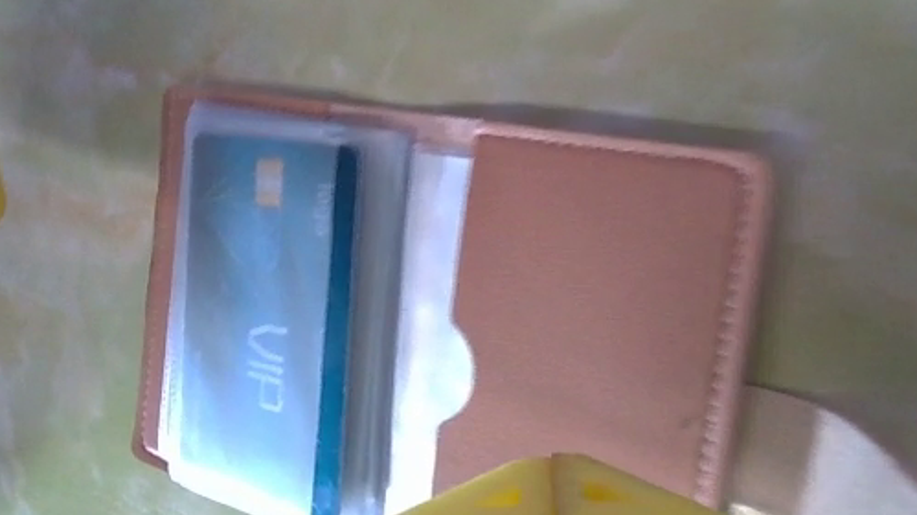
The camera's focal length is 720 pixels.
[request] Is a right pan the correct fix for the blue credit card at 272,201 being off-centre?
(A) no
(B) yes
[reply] A
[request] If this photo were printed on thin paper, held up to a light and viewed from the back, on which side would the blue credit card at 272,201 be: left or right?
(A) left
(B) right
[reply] B
